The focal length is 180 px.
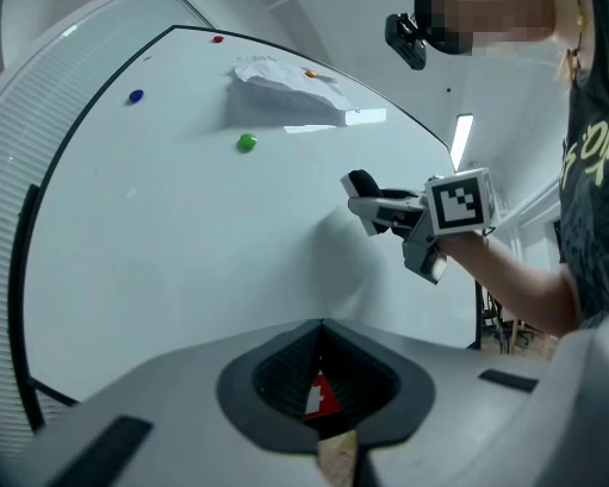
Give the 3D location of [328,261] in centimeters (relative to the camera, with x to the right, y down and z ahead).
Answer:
(4.0, 3.0, 30.0)

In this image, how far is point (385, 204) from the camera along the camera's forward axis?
0.251m

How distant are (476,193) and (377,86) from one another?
2.958 meters

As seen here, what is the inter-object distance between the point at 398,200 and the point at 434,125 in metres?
3.456

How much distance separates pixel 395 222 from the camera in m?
0.251

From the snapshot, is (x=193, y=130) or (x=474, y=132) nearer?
(x=193, y=130)

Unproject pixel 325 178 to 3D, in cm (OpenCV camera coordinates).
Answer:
(4.1, -12.8, 33.3)

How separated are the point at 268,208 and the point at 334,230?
0.395 feet

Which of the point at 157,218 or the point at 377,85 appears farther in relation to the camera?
the point at 377,85

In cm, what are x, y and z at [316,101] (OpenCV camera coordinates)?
(2.2, -31.8, 33.4)

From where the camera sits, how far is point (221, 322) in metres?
0.229

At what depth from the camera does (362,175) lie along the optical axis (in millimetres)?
287

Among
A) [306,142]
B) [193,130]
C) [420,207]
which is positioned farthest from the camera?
[306,142]

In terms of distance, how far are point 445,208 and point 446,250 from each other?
0.252 feet

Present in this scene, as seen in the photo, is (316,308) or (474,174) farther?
(316,308)

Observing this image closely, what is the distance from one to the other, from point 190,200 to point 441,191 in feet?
1.134

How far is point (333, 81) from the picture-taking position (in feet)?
1.303

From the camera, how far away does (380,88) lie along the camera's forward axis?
1.942 m

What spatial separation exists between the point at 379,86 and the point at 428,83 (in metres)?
0.721

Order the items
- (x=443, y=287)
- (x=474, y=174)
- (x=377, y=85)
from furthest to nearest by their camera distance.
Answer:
(x=377, y=85) → (x=443, y=287) → (x=474, y=174)

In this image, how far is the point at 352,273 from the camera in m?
0.312

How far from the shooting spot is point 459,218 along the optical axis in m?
0.174

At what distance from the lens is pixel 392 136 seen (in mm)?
456
